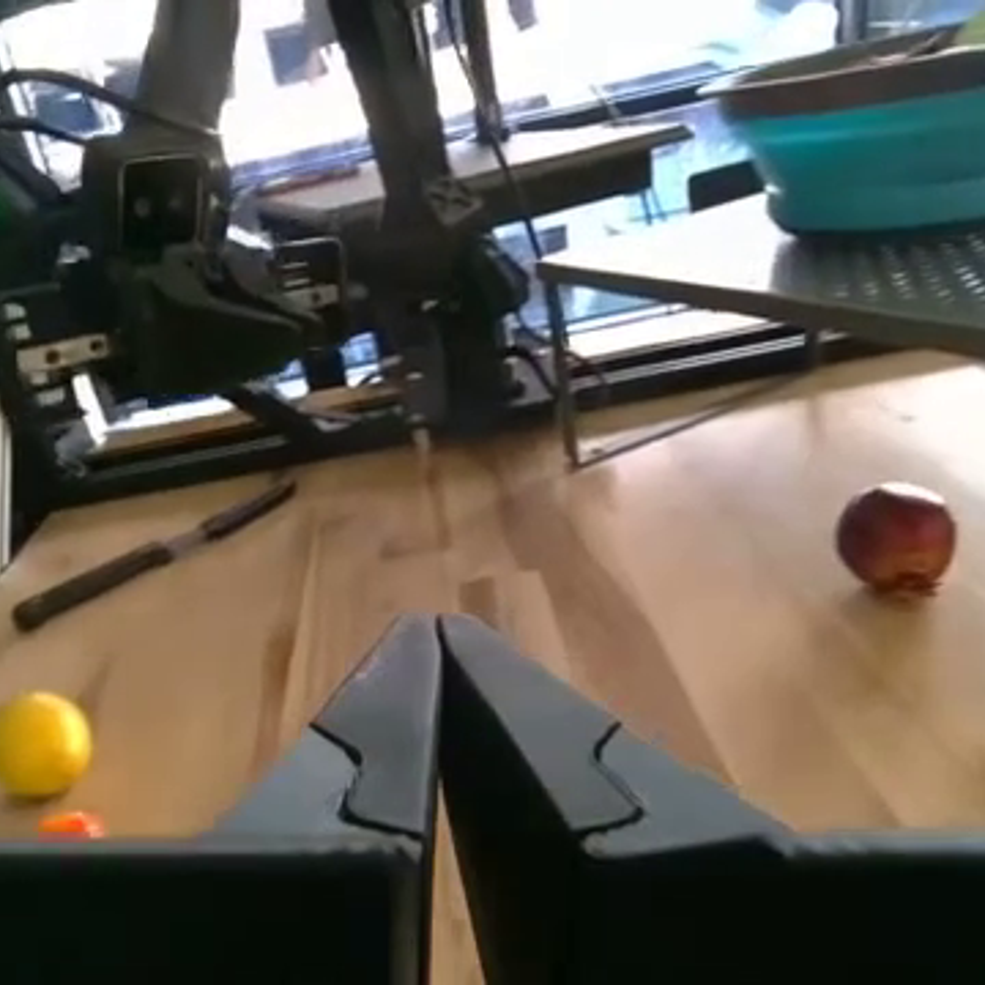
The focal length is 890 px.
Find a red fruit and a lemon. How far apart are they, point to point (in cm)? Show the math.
Red fruit: at (896, 523), depth ~ 38.2 cm
Lemon: at (36, 748), depth ~ 37.6 cm
Difference in the image plane ~ 38.1 cm
Depth difference = 38.2 - 37.6 = 0.6 cm
Distance = sqrt(difference in the image plane**2 + depth difference**2) = sqrt(38.1**2 + 0.6**2) = 38.1 cm
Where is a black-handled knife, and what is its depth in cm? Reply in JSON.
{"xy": [86, 586], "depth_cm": 55.9}
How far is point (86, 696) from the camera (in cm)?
45.8
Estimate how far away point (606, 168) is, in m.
1.045
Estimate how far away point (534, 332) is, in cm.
68.8
